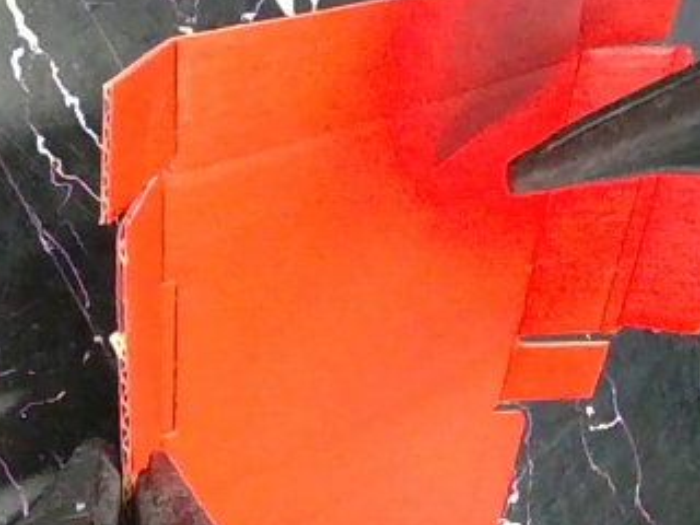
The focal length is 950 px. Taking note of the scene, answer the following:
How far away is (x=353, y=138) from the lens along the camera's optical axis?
193 mm

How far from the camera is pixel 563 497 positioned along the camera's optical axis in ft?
1.207

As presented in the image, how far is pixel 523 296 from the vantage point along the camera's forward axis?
27.0 centimetres

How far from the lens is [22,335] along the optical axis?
22.9 centimetres

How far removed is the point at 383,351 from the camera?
0.230m

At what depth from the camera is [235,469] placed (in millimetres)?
203

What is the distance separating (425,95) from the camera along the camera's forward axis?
20.5cm

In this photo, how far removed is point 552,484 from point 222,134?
0.242m

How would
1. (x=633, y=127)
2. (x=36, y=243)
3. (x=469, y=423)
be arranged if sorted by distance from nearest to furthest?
(x=633, y=127)
(x=36, y=243)
(x=469, y=423)

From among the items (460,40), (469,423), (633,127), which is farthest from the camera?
(469,423)

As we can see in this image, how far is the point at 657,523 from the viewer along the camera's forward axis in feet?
1.332

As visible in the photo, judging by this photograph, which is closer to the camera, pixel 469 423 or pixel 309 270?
pixel 309 270

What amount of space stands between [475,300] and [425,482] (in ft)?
0.183

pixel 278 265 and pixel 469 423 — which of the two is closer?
pixel 278 265

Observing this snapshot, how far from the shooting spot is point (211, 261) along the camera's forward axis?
17.5cm

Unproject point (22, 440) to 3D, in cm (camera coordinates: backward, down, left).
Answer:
(-23.2, 4.6, 8.4)

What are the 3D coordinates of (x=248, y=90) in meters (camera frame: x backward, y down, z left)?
(-0.167, -0.030, 0.018)

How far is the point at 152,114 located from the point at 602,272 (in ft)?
0.511

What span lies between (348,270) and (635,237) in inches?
3.80

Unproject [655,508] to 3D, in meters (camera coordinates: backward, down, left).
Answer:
(-0.403, 0.099, -0.118)

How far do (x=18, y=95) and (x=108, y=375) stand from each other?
76mm

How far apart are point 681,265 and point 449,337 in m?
0.066

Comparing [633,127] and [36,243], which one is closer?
[633,127]
